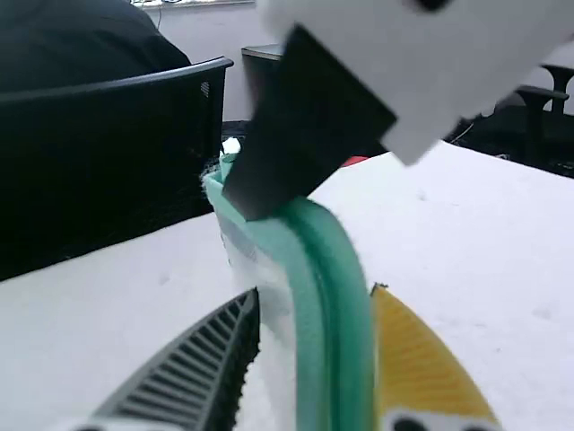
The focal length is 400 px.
Find the distance between pixel <119, 113> and the camera. Use m. Answer in a sentence.
=> It's about 0.675 m away.
depth from camera for pixel <537, 404>
Use m. Tell me briefly.
=> Approximately 0.295 m.
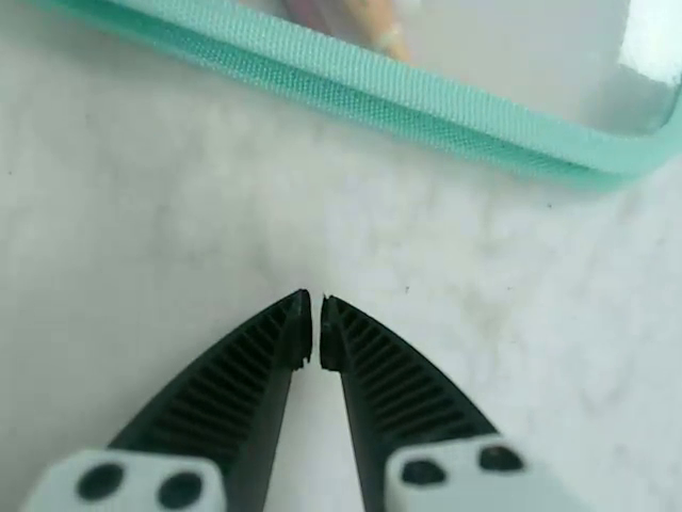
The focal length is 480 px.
Find the distance between pixel <477, 452> and the camera. Use m. Answer in a sentence.
=> It's about 0.078 m away.
depth from camera for pixel <433, 246>
Use m. Tell me briefly.
=> Approximately 0.172 m.
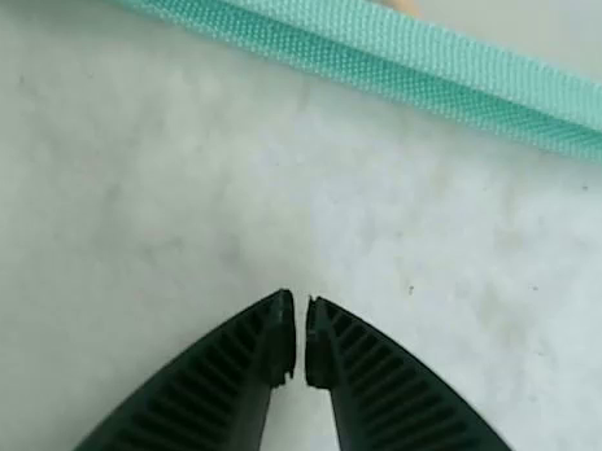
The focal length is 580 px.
Find the distance between pixel <353, 157> and the camera. Use m. Answer in a sentence.
=> It's about 0.170 m away.
depth from camera for pixel <227, 379>
Use m. Tell me briefly.
=> Approximately 0.109 m.
